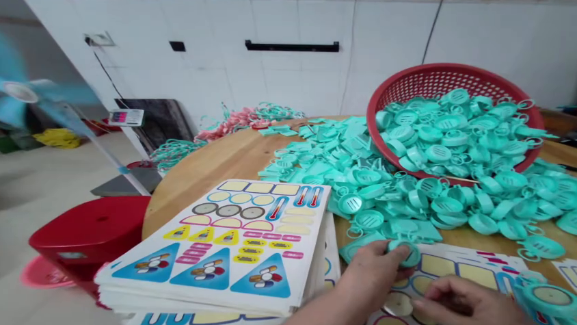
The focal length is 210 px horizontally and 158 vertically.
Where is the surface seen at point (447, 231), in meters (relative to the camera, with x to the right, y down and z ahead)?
(0.282, 0.160, 0.318)

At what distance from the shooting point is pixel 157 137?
1921 millimetres

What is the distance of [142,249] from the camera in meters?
0.279

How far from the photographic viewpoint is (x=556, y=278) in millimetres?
206

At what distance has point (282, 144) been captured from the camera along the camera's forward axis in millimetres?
771

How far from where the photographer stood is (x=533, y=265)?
229 millimetres

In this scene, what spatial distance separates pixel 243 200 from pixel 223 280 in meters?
0.174

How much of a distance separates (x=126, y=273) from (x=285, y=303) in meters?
0.179

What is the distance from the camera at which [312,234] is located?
276mm

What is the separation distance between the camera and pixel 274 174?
54.2 cm

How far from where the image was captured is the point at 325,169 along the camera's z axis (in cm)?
51.0

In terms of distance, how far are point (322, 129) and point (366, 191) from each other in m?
0.472

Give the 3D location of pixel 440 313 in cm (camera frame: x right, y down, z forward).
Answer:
(13.8, 18.4, 14.8)

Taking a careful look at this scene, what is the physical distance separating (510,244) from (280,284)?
380mm

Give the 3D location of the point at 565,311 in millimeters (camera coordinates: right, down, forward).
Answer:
(305, 214, 152)

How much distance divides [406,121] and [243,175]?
1.330 feet

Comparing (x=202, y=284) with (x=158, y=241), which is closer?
(x=202, y=284)

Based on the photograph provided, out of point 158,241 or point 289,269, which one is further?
point 158,241

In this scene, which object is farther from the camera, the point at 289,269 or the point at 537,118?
the point at 537,118

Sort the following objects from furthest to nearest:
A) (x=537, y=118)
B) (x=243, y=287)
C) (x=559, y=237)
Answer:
(x=537, y=118) > (x=559, y=237) > (x=243, y=287)

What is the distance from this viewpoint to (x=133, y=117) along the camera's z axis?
1.742m

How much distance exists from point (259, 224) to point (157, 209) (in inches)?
9.64

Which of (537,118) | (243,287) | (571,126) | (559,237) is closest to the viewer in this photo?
(243,287)
